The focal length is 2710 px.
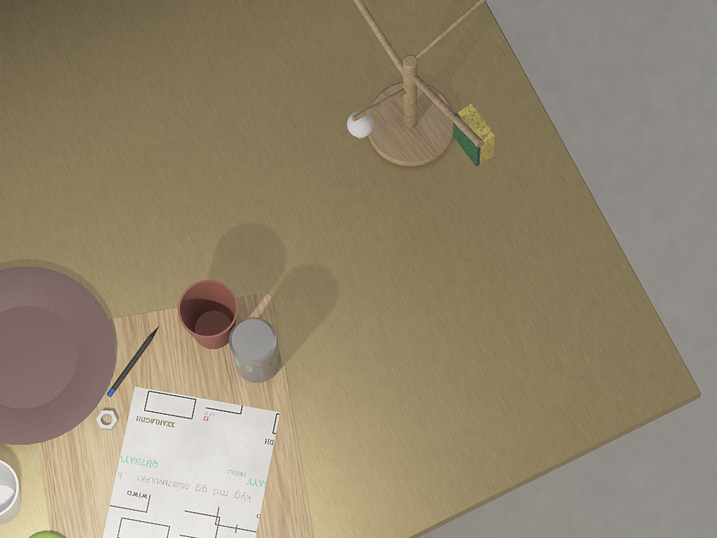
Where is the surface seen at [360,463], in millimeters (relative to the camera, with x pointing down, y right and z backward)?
(273, 3, -3803)

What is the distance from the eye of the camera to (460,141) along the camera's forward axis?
3.714 meters

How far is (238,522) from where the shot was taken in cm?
378.1

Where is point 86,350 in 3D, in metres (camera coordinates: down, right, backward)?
(0.116, -0.387, -3.847)

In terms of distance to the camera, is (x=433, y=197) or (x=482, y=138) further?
(x=433, y=197)

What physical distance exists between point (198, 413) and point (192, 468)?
7.9 centimetres

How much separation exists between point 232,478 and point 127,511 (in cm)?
15.3

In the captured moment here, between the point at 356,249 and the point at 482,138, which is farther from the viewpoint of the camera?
the point at 356,249

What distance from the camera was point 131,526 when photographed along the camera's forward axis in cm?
378.3

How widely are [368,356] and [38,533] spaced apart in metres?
0.527

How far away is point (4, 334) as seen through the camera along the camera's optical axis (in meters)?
3.860

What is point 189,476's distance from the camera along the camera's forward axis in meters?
3.801

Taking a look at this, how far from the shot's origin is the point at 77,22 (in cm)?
399.7

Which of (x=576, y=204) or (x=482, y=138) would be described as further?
(x=576, y=204)

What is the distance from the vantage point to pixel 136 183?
3926 millimetres

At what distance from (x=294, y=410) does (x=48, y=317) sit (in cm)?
37.8

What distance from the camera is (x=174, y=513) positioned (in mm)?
3786
